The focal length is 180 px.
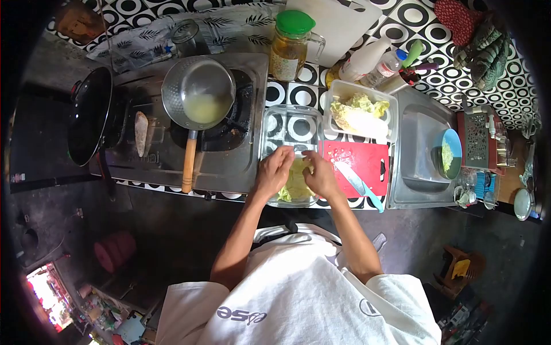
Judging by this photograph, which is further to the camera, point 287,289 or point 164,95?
point 164,95

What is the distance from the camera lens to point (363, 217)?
4.649ft

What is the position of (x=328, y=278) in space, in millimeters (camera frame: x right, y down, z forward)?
(98, 200, 282)

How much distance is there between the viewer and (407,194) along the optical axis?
0.57 m

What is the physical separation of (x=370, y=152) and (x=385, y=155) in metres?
0.07

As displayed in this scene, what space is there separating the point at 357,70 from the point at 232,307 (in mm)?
619

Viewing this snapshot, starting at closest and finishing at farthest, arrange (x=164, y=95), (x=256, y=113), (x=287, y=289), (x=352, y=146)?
(x=287, y=289), (x=164, y=95), (x=256, y=113), (x=352, y=146)

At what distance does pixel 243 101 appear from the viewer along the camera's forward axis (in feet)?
1.31

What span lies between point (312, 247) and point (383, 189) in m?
0.37

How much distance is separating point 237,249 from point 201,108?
1.111ft

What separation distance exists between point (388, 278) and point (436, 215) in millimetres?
2102

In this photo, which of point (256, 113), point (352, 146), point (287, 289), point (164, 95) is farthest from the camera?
point (352, 146)

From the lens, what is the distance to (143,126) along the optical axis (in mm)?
370

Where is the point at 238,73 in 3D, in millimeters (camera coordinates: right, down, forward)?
(-97, -253, 390)

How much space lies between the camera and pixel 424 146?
516mm

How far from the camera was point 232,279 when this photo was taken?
1.100 feet

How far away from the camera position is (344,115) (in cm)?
40.0

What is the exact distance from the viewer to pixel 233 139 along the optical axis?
0.41m

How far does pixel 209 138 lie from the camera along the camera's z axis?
1.376 ft

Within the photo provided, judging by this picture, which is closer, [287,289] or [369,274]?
[287,289]

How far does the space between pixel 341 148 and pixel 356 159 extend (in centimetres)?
6.5

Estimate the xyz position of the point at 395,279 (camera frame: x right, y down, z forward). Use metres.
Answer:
(0.250, 0.222, 0.259)
